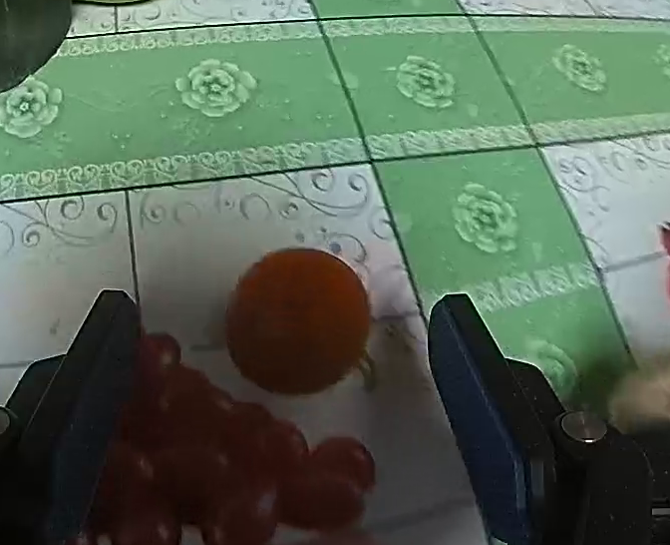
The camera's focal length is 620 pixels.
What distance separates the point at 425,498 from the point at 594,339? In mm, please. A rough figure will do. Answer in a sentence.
The distance of the point at 425,498 from the point at 594,339 is about 66 mm.
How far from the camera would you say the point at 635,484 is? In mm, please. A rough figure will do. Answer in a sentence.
The distance from the camera to the point at 635,484 is 72 mm.
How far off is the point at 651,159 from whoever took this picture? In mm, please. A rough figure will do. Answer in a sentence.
As far as I can tell, the point at 651,159 is 198 mm from the camera.
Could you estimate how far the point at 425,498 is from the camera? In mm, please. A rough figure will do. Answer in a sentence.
The distance between the lens and the point at 425,498 is 136 mm.
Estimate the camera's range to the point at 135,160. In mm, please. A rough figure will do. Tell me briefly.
The camera depth at the point at 135,160 is 160 mm.
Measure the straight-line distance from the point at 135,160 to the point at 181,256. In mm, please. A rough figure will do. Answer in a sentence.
Measured point to point, the point at 135,160 and the point at 181,256 are 32 mm apart.
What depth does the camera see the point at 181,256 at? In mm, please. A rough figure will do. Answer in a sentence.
The distance from the camera to the point at 181,256 is 151 mm.
